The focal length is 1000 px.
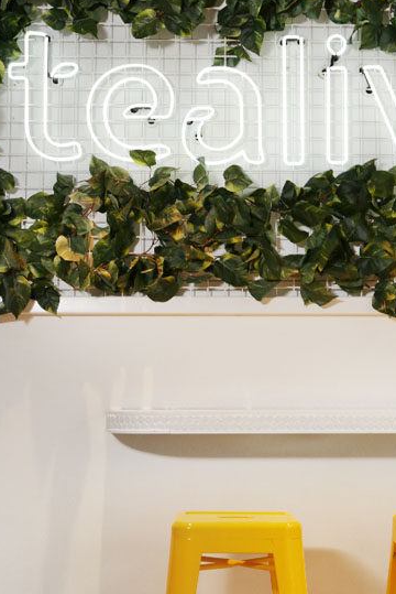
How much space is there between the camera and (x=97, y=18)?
311 cm

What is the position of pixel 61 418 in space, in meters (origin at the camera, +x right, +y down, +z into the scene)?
(-0.42, 0.37, 3.06)

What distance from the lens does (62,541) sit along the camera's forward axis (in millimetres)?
3041

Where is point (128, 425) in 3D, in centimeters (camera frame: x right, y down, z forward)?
(-20, 37, 288)

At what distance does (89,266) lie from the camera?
3.03 m

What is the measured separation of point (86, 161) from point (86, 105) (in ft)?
0.58

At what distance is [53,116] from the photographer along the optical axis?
3110 mm

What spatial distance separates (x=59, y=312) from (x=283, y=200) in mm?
763

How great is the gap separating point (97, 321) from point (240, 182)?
61 centimetres

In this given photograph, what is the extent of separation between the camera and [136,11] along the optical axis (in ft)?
10.1

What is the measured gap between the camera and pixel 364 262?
3029mm

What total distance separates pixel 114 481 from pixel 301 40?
58.6 inches

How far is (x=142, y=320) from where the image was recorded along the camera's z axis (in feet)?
10.1

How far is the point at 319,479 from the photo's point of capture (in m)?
3.06

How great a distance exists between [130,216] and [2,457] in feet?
2.72

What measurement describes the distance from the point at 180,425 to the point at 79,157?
0.89m

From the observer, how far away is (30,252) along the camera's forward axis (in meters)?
3.03

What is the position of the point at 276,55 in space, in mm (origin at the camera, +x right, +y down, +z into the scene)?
(249, -763, 3148)
